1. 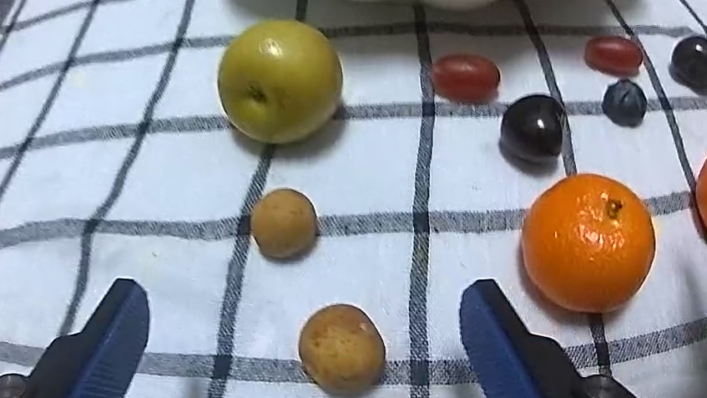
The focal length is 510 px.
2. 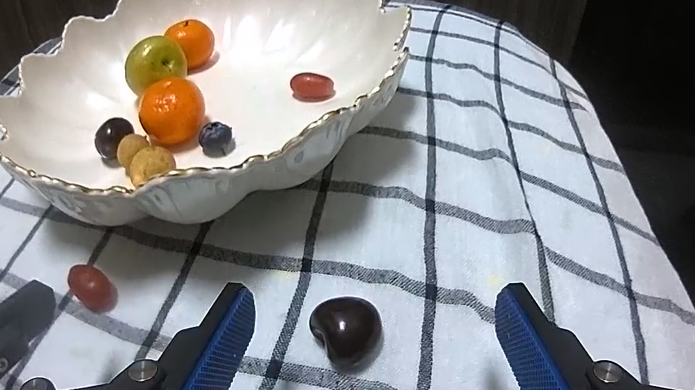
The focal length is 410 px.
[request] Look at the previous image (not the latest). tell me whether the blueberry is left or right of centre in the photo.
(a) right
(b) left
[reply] a
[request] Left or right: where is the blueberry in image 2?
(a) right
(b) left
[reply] b
